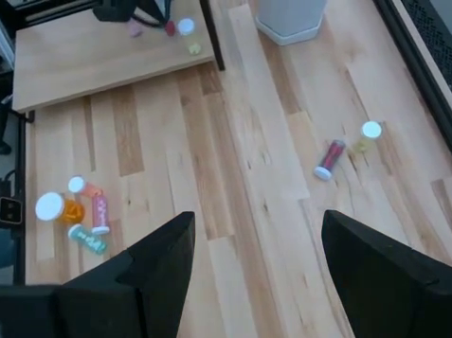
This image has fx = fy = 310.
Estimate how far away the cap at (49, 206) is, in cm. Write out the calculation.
True size ≈ 4.5 cm
Endpoints: (49, 192), (49, 221)
Apparent size = 221 − 192 = 29 px
Distance from the camera = focal length × true size / apparent size = 310 × 4.5 / 29 = 48.1 cm
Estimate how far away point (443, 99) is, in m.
0.48
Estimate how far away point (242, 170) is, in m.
0.51
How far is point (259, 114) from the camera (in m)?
0.54
